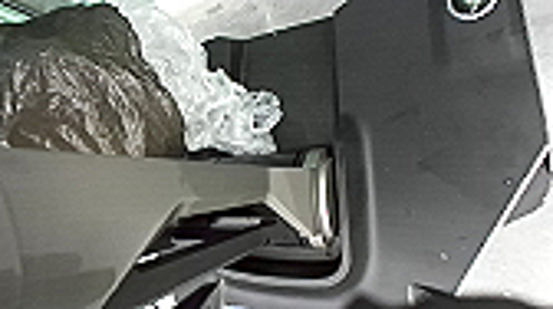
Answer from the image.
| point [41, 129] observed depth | 9.0 inches |
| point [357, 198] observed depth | 14.4 inches |
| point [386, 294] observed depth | 13.6 inches |
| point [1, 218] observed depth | 3.5 inches |
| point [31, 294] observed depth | 3.7 inches |
